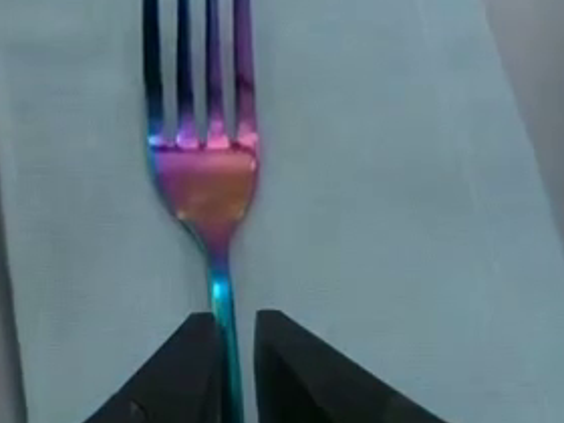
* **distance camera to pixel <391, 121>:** 16.2 centimetres
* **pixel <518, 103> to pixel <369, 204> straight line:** 4.8 centimetres
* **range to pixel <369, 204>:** 15.5 centimetres
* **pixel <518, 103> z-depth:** 17.1 centimetres
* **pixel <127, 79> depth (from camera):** 15.1 centimetres
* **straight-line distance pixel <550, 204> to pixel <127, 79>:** 10.4 centimetres
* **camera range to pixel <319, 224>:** 15.1 centimetres
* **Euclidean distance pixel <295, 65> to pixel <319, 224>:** 4.0 centimetres
